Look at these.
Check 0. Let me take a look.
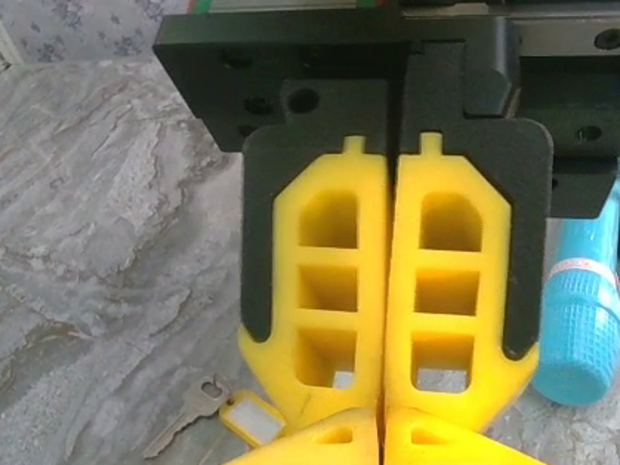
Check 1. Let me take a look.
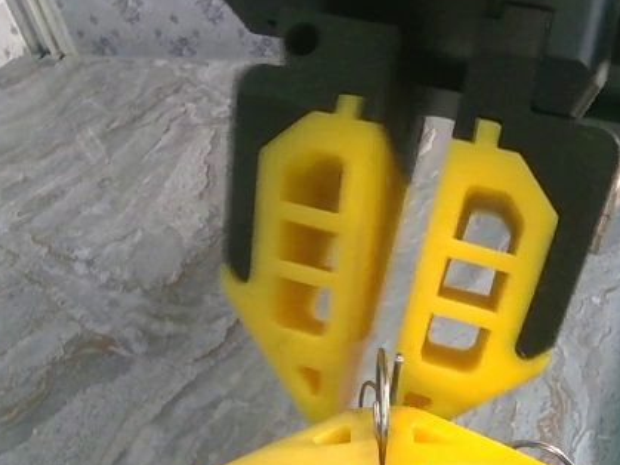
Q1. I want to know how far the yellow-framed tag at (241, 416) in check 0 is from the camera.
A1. about 31.2 centimetres

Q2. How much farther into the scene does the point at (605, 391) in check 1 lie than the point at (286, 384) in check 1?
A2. about 17.7 centimetres

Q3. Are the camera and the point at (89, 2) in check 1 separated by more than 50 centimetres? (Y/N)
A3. Y

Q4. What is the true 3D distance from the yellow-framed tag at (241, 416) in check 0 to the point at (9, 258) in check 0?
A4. about 24.8 centimetres

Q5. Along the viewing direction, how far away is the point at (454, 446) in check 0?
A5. about 7.5 centimetres

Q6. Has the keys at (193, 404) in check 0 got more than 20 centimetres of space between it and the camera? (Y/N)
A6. Y

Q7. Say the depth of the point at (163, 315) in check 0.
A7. about 38.1 centimetres

